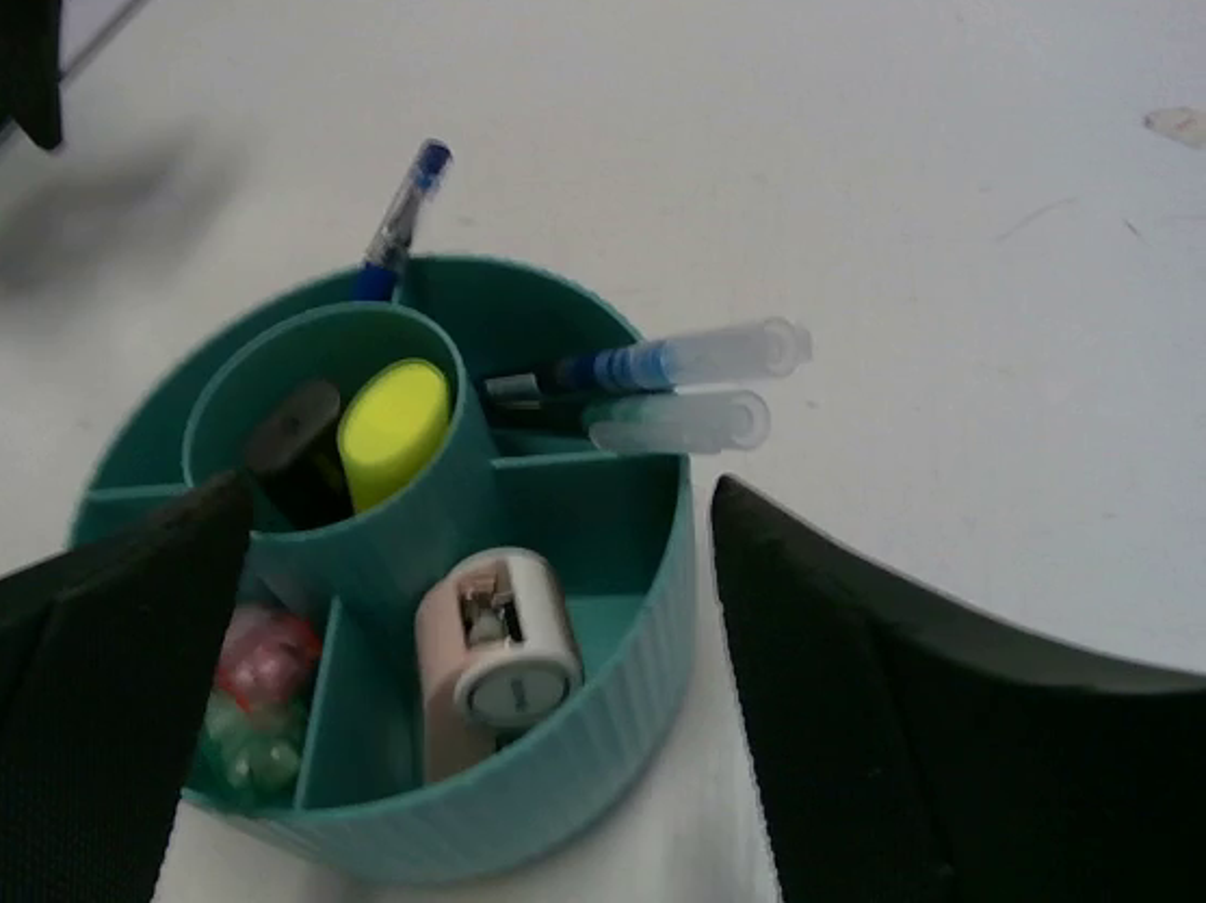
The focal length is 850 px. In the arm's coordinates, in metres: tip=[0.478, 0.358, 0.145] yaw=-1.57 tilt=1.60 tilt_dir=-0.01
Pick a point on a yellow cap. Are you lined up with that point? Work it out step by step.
Yellow cap: at (395, 421)
Where the gripper would land, going straight down: (510, 577)
Gap right in the picture ≈ -0.016 m
Gap up in the picture ≈ 0.014 m
Picture right, in the arm's axes = (cos(yaw), sin(yaw)) = (cos(-1.57), sin(-1.57)) = (0.001, -1.000)
Picture up, in the arm's axes = (-sin(yaw), cos(yaw)) = (1.000, 0.001)
Move = gap right × picture right + gap up × picture up = -0.016 × (0.001, -1.000) + 0.014 × (1.000, 0.001) = (0.014, 0.016) m
Goal = tip + move = (0.478, 0.358) + (0.014, 0.016) = (0.492, 0.374) m
Length of the move = √(0.014² + 0.016²) = 0.021 m
Lined up (within 0.02 m)? 0.021 ≥ 0.02, so no
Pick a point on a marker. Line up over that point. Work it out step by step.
Marker: at (756, 349)
Where the gripper would land, going straight down: (510, 577)
Gap right in the picture ≈ 0.052 m
Gap up in the picture ≈ 0.026 m
Picture right, in the arm's axes = (cos(yaw), sin(yaw)) = (cos(-1.57), sin(-1.57)) = (0.001, -1.000)
Picture up, in the arm's axes = (-sin(yaw), cos(yaw)) = (1.000, 0.001)
Move = gap right × picture right + gap up × picture up = 0.052 × (0.001, -1.000) + 0.026 × (1.000, 0.001) = (0.026, -0.052) m
Goal = tip + move = (0.478, 0.358) + (0.026, -0.052) = (0.504, 0.306) m
Length of the move = √(0.026² + (-0.052)²) = 0.058 m
Lined up before moving (within 0.02 m)? 0.058 ≥ 0.02, so no
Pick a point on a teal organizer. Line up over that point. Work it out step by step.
Teal organizer: at (607, 514)
Where the gripper would land, going straight down: (510, 577)
Gap right in the picture ≈ 0.019 m
Gap up in the picture ≈ 0.029 m
Picture right, in the arm's axes = (cos(yaw), sin(yaw)) = (cos(-1.57), sin(-1.57)) = (0.001, -1.000)
Picture up, in the arm's axes = (-sin(yaw), cos(yaw)) = (1.000, 0.001)
Move = gap right × picture right + gap up × picture up = 0.019 × (0.001, -1.000) + 0.029 × (1.000, 0.001) = (0.029, -0.019) m
Goal = tip + move = (0.478, 0.358) + (0.029, -0.019) = (0.507, 0.339) m
Length of the move = √(0.029² + (-0.019)²) = 0.035 m
Lined up before moving (within 0.02 m)? 0.035 ≥ 0.02, so no
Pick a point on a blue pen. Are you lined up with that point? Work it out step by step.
Blue pen: at (386, 258)
Where the gripper would land, going straight down: (510, 577)
Gap right in the picture ≈ -0.033 m
Gap up in the picture ≈ 0.094 m
Picture right, in the arm's axes = (cos(yaw), sin(yaw)) = (cos(-1.57), sin(-1.57)) = (0.001, -1.000)
Picture up, in the arm's axes = (-sin(yaw), cos(yaw)) = (1.000, 0.001)
Move = gap right × picture right + gap up × picture up = -0.033 × (0.001, -1.000) + 0.094 × (1.000, 0.001) = (0.094, 0.033) m
Goal = tip + move = (0.478, 0.358) + (0.094, 0.033) = (0.572, 0.391) m
Length of the move = √(0.094² + 0.033²) = 0.100 m
Lined up (within 0.02 m)? 0.100 ≥ 0.02, so no
